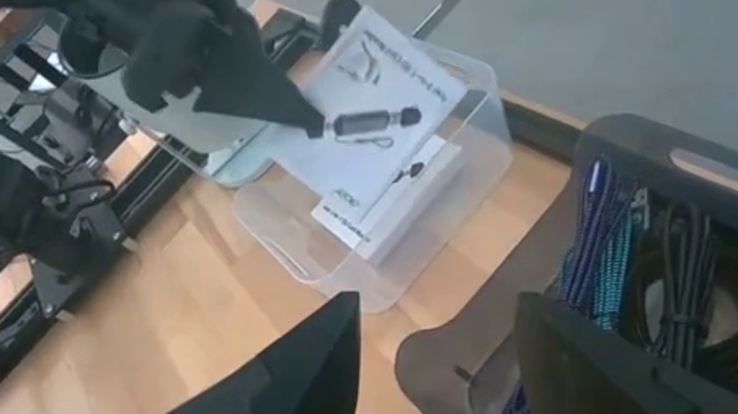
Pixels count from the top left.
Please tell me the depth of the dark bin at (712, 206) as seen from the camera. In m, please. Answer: 0.277 m, roughly.
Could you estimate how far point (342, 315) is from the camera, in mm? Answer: About 93 mm from the camera.
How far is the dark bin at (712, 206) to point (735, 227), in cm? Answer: That's roughly 1.7 cm.
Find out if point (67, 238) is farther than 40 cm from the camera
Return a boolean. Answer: true
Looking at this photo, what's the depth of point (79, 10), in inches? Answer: Around 12.0 in.
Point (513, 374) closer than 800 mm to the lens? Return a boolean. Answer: true
